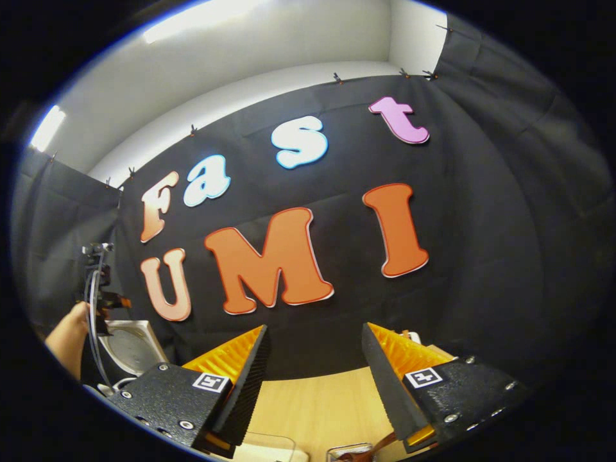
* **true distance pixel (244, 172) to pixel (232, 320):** 56.6 cm.
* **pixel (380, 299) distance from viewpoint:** 54.1 cm.
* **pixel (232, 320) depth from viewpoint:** 57.9 cm.
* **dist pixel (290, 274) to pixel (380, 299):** 27.6 cm.
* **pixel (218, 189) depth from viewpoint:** 67.2 cm.
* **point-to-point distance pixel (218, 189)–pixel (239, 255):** 28.9 cm.
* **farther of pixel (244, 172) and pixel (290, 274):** Pixel (244, 172).
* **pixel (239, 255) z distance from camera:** 58.9 cm.
